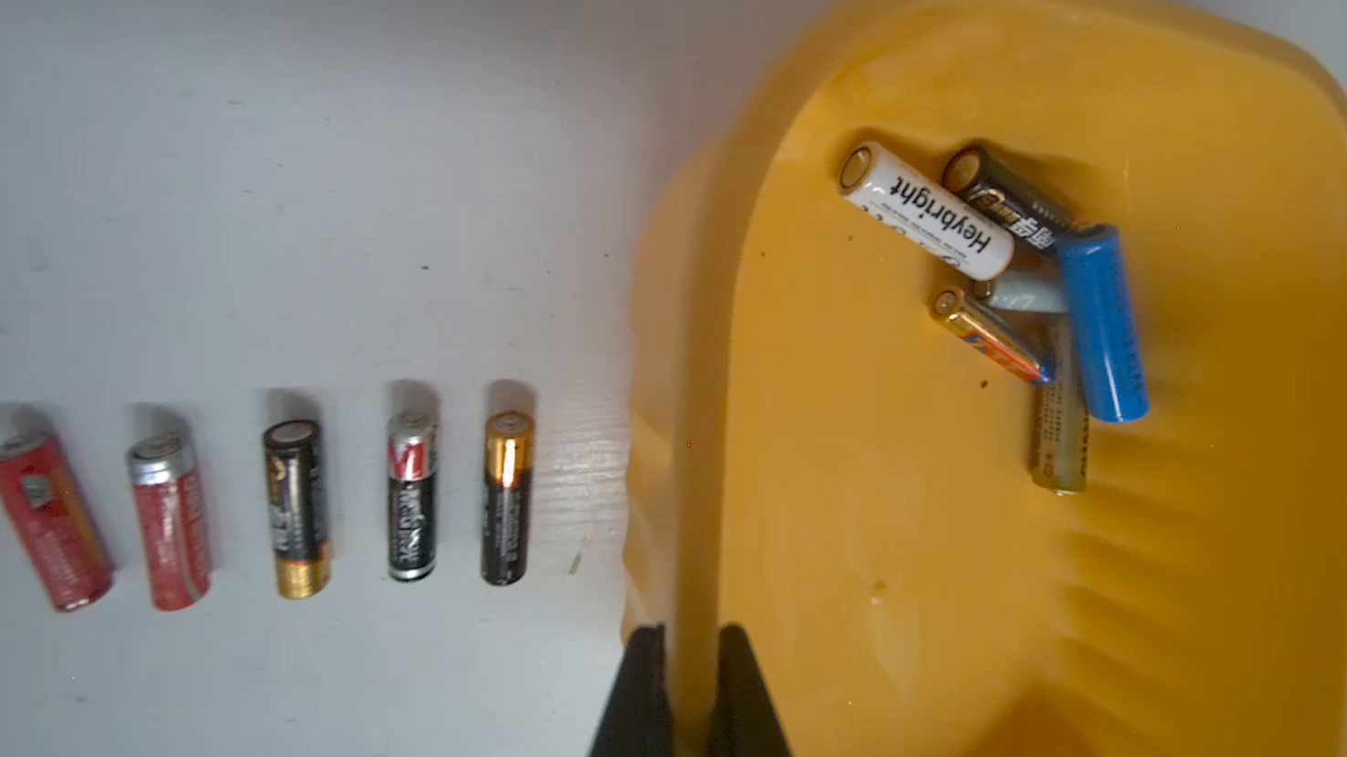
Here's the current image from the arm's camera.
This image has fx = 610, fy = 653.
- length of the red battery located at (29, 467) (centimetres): 4.9
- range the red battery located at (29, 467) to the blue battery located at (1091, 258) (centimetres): 28.0
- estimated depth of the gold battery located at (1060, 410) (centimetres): 17.6
